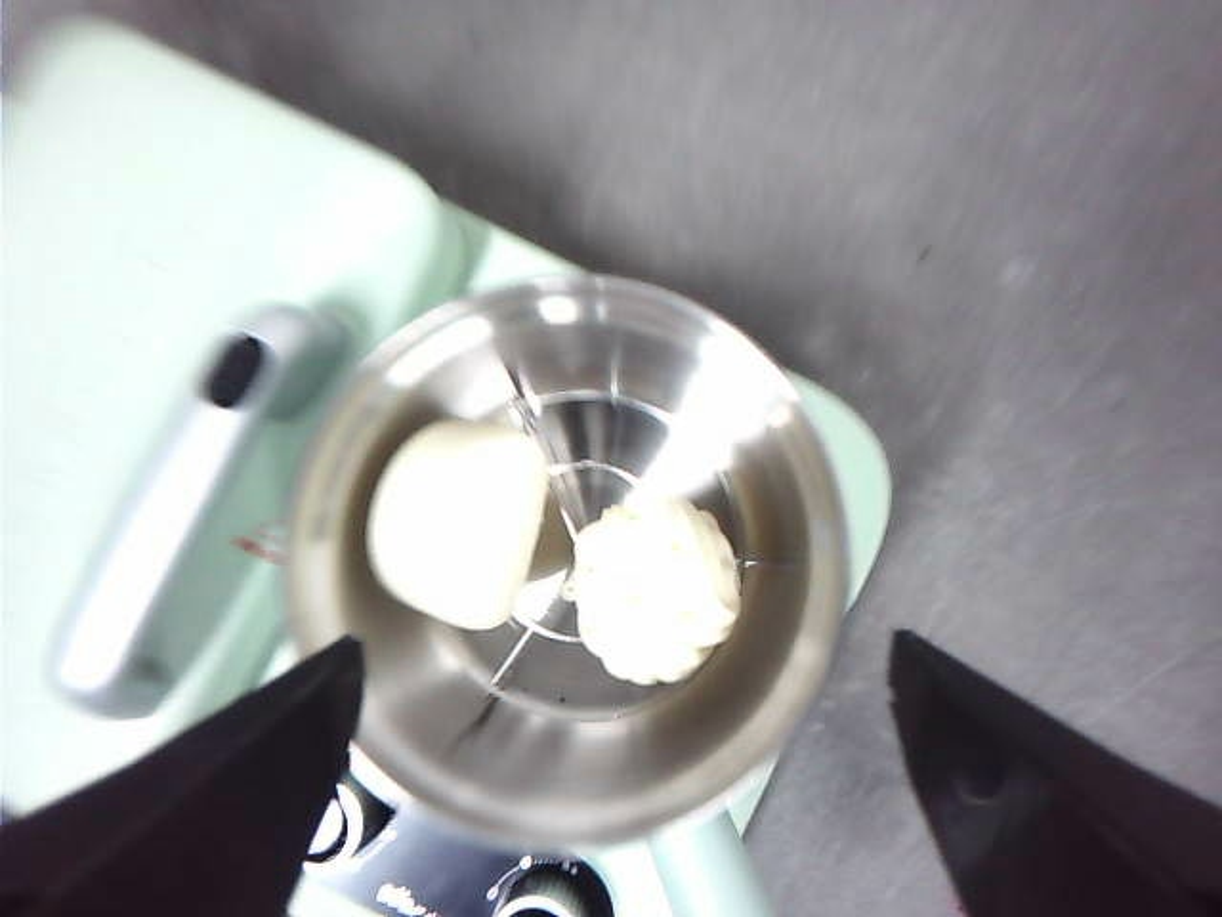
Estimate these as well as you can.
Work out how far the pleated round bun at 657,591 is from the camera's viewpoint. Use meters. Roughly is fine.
0.25 m.

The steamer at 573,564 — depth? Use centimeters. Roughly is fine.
28 cm.

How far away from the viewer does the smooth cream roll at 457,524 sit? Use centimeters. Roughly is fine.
26 cm.

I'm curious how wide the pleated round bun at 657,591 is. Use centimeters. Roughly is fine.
5 cm.

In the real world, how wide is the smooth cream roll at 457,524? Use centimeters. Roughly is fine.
5 cm.

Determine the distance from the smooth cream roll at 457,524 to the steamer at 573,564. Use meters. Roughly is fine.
0.04 m.

